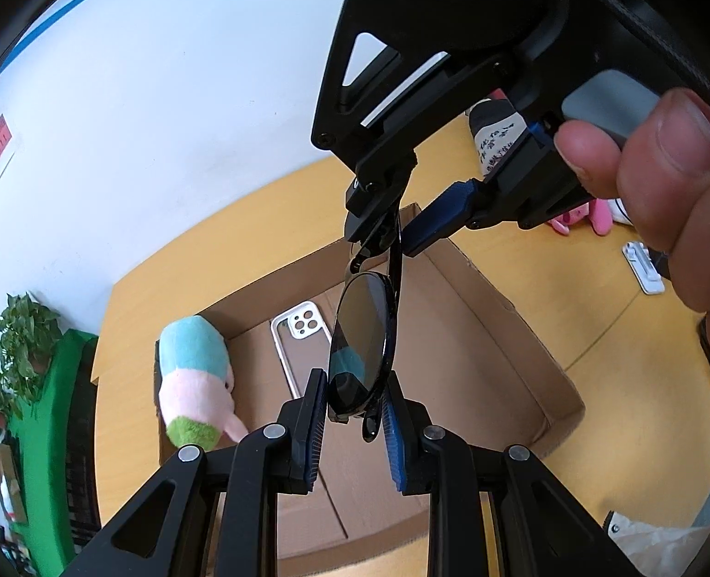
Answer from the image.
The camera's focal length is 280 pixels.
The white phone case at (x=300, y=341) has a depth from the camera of 39.3 cm.
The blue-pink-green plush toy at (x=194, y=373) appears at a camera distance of 28.8 cm.
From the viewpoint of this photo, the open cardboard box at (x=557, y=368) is 20.8 cm away.
